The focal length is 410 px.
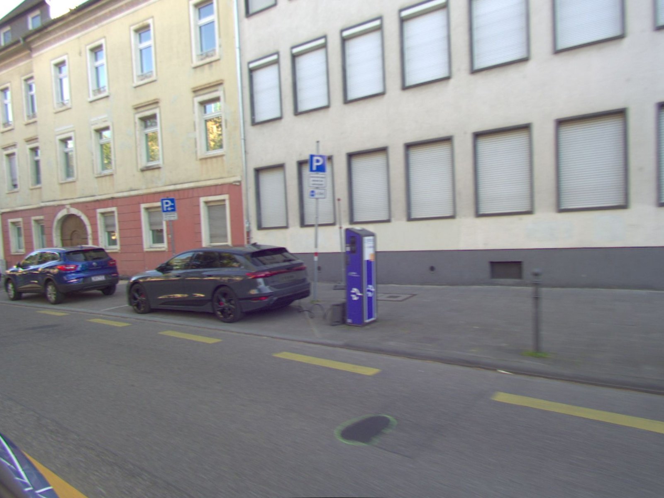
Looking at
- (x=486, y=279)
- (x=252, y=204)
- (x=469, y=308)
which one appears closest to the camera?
(x=469, y=308)

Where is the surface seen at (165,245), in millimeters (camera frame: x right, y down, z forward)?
(-6573, -141, 16512)

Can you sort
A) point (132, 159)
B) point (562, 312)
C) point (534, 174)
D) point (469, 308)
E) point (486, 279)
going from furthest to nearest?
1. point (132, 159)
2. point (486, 279)
3. point (534, 174)
4. point (469, 308)
5. point (562, 312)

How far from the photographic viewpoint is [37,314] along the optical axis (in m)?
11.1

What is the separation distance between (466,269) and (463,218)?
1.27 m

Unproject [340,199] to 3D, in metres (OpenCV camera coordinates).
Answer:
(0.27, -1.43, 12.31)

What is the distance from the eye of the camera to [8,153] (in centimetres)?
2256

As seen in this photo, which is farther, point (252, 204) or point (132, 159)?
point (132, 159)

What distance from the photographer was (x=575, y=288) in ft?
30.1

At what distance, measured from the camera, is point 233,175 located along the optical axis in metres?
14.6

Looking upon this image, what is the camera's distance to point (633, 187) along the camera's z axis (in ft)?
27.9

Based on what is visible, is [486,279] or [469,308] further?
[486,279]

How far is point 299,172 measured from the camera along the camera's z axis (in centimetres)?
1314

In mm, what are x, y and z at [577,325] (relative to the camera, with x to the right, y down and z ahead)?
(3886, 1175, 6502)

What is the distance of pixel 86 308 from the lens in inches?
456

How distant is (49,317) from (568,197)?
1286 cm

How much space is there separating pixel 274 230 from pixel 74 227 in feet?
38.9

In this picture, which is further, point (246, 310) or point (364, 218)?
point (364, 218)

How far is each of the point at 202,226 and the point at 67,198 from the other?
28.9 ft

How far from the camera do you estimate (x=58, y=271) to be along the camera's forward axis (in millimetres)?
11959

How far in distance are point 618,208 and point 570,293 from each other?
78.9 inches

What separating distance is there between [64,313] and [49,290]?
1.49 m

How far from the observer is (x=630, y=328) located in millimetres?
6123
